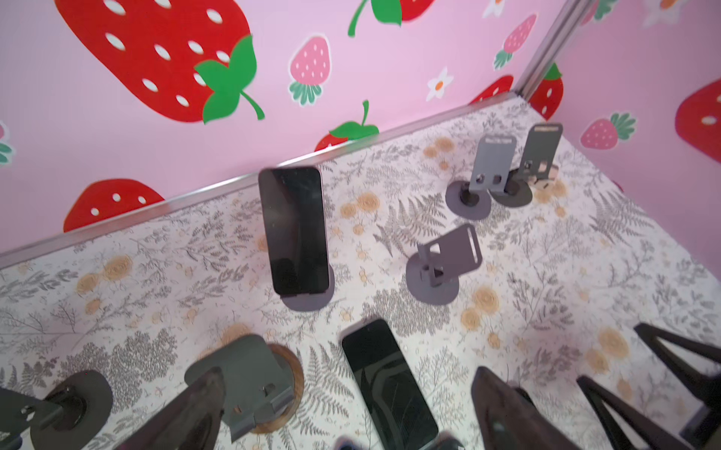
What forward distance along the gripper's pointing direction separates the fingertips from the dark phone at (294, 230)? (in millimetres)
Around 207 mm

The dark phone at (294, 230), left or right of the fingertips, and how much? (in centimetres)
Left 6.2 cm

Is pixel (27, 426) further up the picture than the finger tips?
No

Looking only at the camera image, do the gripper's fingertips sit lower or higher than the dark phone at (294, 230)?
Lower

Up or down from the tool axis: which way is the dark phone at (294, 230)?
Down

